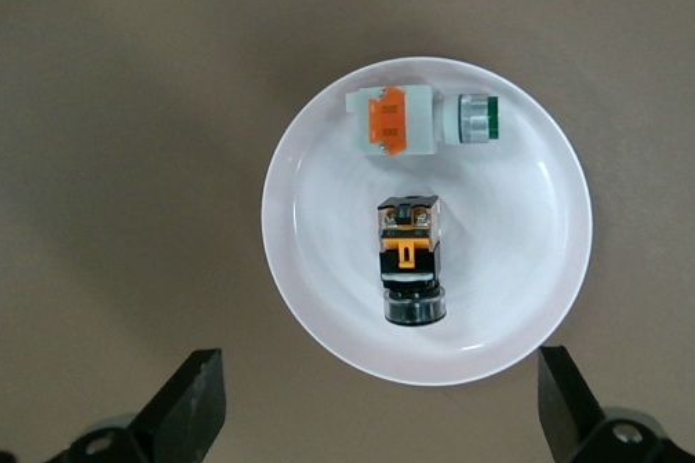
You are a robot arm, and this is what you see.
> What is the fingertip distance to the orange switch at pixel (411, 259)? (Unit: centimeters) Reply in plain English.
The orange switch at pixel (411, 259) lies roughly 11.5 cm from the fingertips.
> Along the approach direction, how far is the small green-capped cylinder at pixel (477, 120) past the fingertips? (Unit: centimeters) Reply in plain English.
Looking down the gripper's axis, the fingertips are behind the small green-capped cylinder at pixel (477, 120) by 11.9 cm.
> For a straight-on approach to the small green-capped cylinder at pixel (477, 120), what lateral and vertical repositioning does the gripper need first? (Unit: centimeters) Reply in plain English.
The horizontal and vertical correction to target the small green-capped cylinder at pixel (477, 120) is 4.4 cm to the right and 6.8 cm up.
